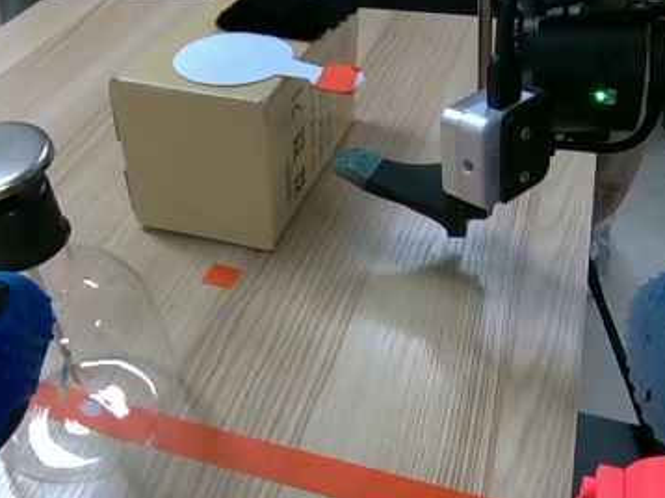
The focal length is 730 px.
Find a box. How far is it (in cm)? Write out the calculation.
Position in the image: (221, 158)
Endpoints: (148, 50), (295, 213)
Span in pixels = √((295 − 148)² + (213 − 50)²) = 219 px
Real span ≈ 13.3 cm
Distance = focal length × real span / span in pixels = 730 × 13.3 / 219 = 44.3 cm
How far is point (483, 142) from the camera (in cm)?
32.1
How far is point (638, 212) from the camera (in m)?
1.670
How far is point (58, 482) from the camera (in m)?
0.325
